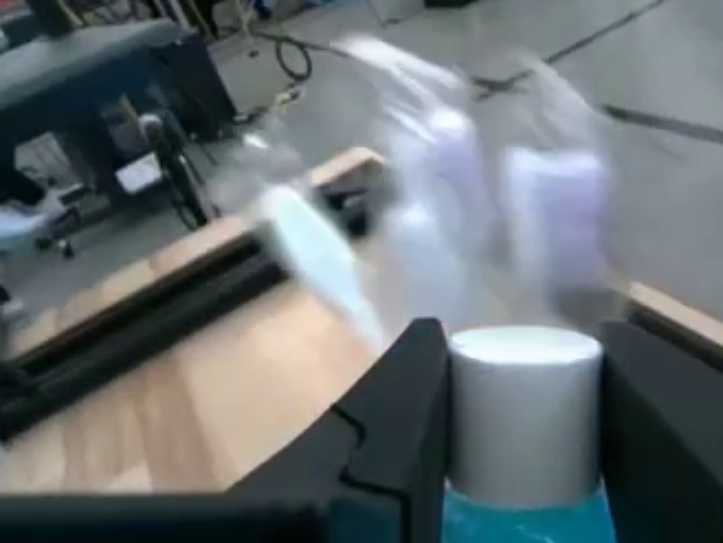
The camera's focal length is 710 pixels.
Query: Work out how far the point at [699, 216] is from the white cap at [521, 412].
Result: 1958 mm
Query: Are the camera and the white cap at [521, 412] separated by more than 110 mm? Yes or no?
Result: No
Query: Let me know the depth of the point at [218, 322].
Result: 525 mm
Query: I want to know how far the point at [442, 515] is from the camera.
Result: 89 mm
